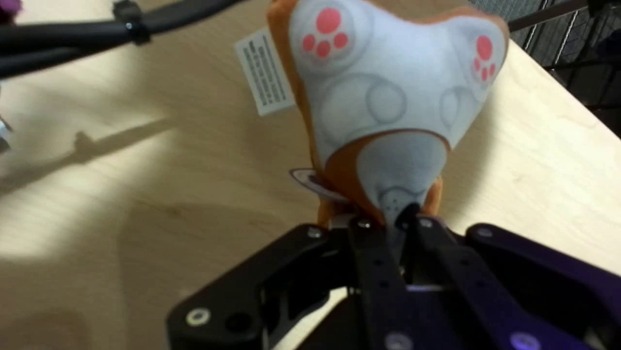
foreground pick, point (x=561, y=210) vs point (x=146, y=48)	point (x=146, y=48)
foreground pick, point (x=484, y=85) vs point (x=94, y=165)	point (x=484, y=85)
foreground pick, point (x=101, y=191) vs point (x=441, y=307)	point (x=441, y=307)
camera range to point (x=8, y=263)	19.2cm
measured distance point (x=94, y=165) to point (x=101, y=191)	1.5cm
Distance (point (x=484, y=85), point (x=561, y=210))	29.6cm
